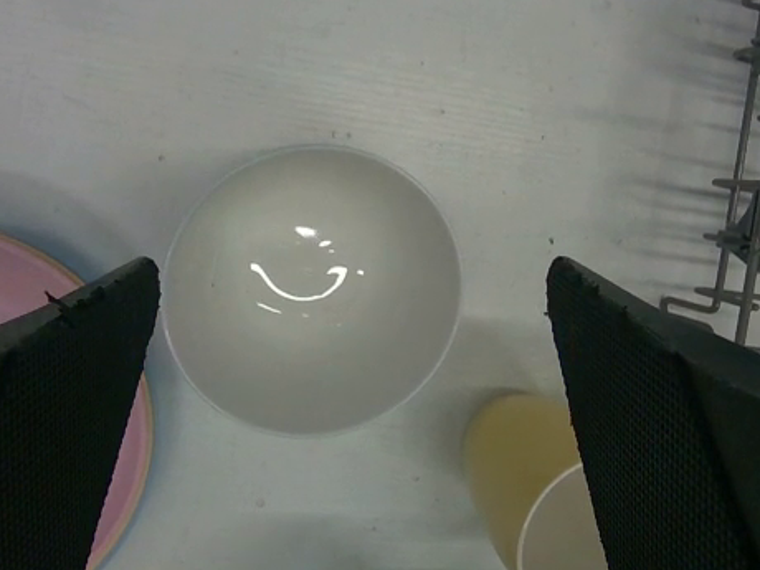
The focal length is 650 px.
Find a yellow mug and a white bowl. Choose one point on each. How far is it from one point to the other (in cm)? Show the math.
Yellow mug: at (526, 481), depth ≈ 28.1 cm
White bowl: at (313, 276), depth ≈ 33.6 cm
Difference across the image ≈ 13.0 cm
Depth difference = 33.6 - 28.1 = 5.5 cm
Total distance = √(difference across the image² + depth difference²) = √(13.0² + 5.5²) = 14.1 cm
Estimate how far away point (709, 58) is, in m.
0.372
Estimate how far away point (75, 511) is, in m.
0.106
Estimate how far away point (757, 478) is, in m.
0.071
